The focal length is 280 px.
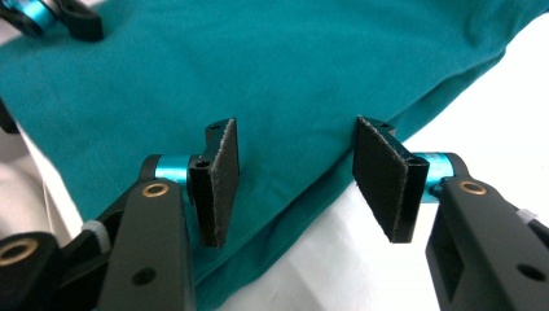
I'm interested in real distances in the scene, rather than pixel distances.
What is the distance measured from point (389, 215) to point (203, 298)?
0.06 m

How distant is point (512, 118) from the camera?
13.5 cm

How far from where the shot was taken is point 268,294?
9.9 centimetres

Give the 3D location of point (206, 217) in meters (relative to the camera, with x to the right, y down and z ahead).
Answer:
(-0.018, 0.017, 0.075)

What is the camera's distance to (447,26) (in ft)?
0.47

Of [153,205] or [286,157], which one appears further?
[286,157]

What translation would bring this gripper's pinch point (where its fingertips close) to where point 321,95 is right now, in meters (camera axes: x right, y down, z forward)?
(0.012, -0.033, 0.013)

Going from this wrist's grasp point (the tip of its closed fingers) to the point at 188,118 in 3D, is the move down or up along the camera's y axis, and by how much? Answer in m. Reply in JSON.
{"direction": "up", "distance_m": 0.023}

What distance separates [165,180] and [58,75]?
0.10 metres

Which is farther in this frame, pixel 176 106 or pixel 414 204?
pixel 176 106

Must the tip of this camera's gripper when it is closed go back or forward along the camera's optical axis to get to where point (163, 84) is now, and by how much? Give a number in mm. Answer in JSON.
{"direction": "forward", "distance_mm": 22}

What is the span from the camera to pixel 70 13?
5.03 inches

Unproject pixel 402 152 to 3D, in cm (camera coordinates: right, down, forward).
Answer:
(3.5, -0.1, 7.7)

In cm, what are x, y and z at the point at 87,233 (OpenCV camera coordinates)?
(-4.3, 1.8, 6.4)

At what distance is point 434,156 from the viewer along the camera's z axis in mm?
80

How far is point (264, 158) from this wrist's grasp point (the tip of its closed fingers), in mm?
14

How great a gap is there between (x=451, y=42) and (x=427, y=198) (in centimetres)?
10.2

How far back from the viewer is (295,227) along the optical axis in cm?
9.8

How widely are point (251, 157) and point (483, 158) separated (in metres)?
0.10

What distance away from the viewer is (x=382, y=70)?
12.9cm

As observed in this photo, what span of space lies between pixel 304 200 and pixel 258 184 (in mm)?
18

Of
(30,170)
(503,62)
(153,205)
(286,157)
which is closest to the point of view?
(153,205)

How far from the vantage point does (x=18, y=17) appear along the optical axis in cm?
13.6

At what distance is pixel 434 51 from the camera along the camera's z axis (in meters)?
0.13

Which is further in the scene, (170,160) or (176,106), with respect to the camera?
(176,106)

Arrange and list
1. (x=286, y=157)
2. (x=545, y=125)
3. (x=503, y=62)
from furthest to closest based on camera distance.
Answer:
(x=503, y=62)
(x=545, y=125)
(x=286, y=157)

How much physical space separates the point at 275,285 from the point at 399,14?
150mm
